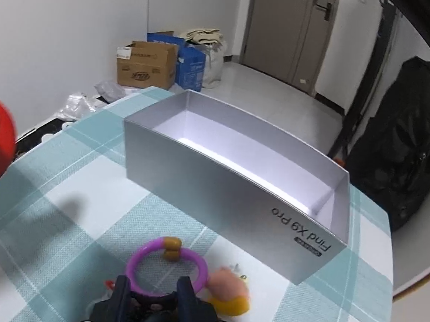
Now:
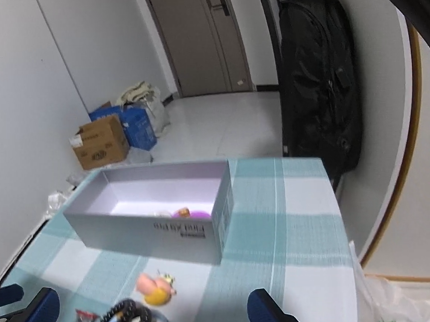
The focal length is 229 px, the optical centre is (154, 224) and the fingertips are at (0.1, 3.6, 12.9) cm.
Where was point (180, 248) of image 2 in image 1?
[270, 247]
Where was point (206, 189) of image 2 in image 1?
[306, 184]
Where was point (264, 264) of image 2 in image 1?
[334, 303]
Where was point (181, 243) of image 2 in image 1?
[280, 244]
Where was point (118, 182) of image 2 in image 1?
[197, 114]
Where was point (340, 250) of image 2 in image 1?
[385, 320]
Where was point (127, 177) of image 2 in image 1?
[210, 115]
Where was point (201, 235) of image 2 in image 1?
[317, 251]
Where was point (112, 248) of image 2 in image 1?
[167, 196]
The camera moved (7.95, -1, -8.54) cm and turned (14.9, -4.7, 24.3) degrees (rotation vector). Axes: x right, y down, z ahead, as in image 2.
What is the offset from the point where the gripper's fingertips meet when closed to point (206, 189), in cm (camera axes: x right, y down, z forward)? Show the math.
In image 1: (306, 184)
Lens distortion: too large to triangulate
Depth ≈ 27.3 cm
Right of the camera ≈ 6.4 cm
Down from the camera ≈ -4.3 cm
From the fingertips = (right, down, depth) - fingertips = (6.4, -4.3, 27.3) - (0.1, 3.6, 12.9) = (6.3, -7.9, 14.4) cm
Is that point where the fingertips would close? no
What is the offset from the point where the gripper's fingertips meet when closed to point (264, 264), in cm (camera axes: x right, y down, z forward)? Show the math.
In image 1: (334, 303)
Lens distortion: too large to triangulate
Depth ≈ 19.9 cm
Right of the camera ≈ 10.6 cm
Down from the camera ≈ 3.9 cm
From the fingertips = (right, down, depth) - fingertips = (10.6, 3.9, 19.9) - (0.1, 3.6, 12.9) = (10.5, 0.3, 7.0) cm
Is that point where the fingertips would close? no
